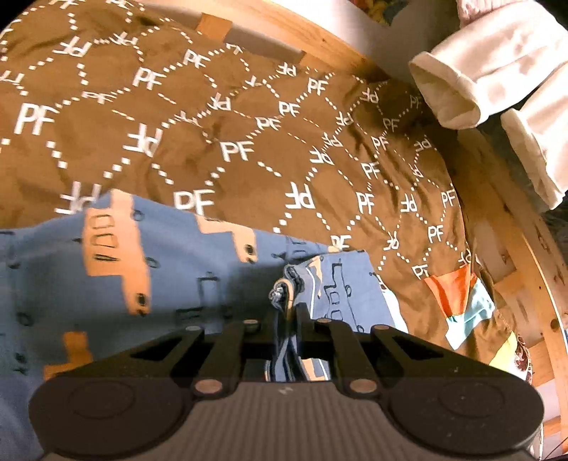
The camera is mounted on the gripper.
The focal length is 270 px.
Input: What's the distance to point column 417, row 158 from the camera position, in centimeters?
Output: Around 38.8 cm
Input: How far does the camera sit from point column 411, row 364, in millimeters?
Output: Around 66 mm
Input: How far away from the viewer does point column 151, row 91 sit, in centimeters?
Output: Around 21.3 cm
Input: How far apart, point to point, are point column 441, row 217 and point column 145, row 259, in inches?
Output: Around 15.8 in
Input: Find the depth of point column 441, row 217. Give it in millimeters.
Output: Around 365 mm
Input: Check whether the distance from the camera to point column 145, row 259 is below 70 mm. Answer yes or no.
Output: No
